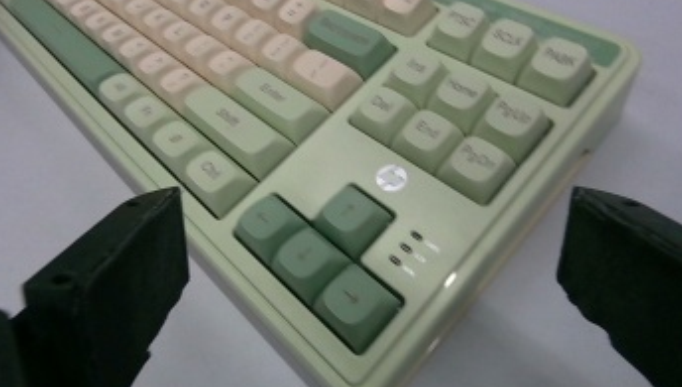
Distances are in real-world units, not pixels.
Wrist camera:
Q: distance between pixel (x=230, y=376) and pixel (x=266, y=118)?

8.9 centimeters

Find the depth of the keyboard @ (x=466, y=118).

14.1 centimeters

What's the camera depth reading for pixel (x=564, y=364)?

12.8 centimeters

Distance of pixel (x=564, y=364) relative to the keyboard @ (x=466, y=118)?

7.9 centimeters

